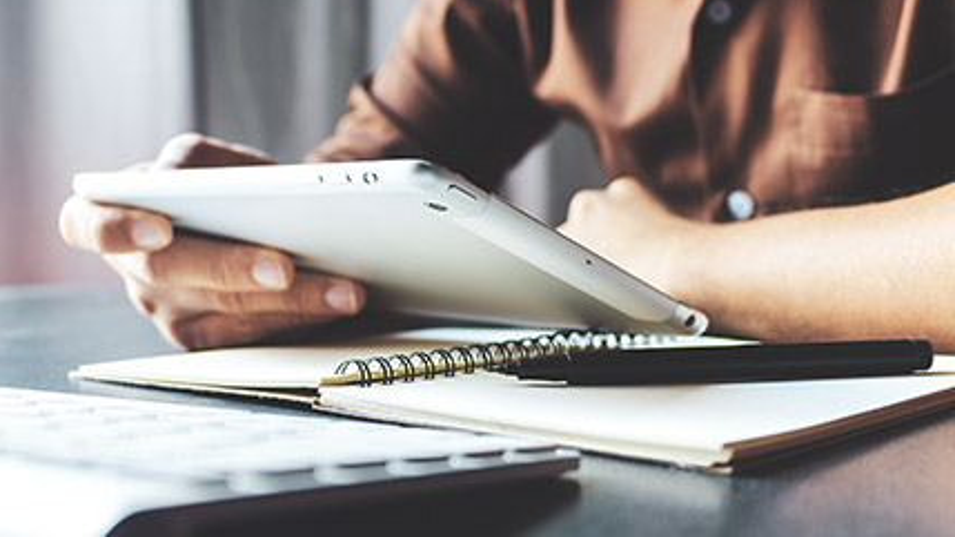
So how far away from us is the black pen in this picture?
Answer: 19.0 in
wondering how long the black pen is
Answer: 5.2 in
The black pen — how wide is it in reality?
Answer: 0.4 in
